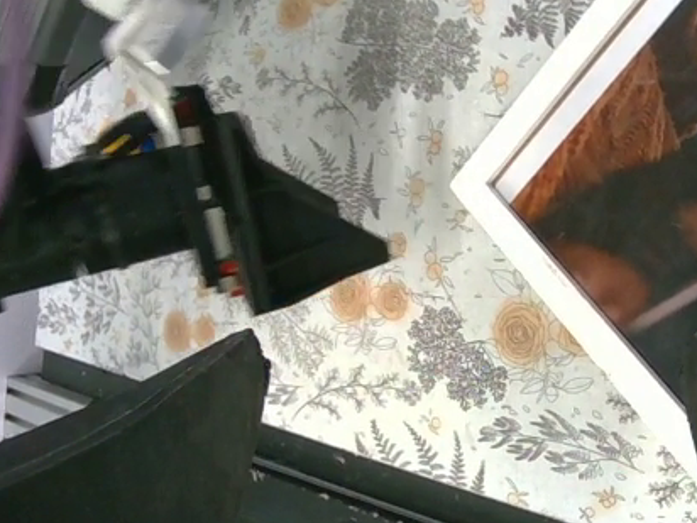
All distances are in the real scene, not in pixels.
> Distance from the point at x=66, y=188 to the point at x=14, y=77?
Approximately 2.3 inches.
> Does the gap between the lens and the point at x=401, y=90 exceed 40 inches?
No.
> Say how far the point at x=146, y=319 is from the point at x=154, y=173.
Approximately 14.7 inches.
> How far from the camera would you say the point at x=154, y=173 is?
Approximately 15.1 inches.
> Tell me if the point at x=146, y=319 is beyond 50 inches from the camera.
No.
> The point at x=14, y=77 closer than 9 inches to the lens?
No.
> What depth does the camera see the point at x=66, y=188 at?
Approximately 14.6 inches.
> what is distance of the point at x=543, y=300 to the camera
Approximately 16.5 inches.
